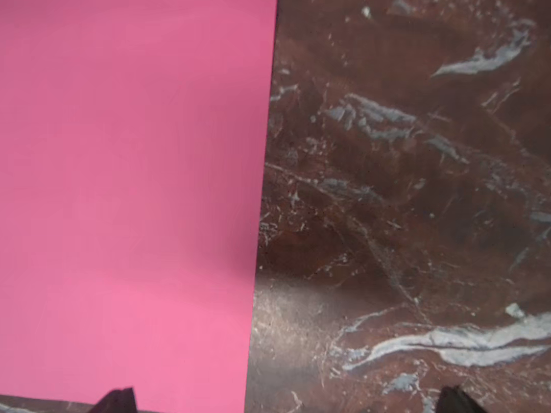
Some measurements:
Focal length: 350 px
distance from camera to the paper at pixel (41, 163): 15 cm
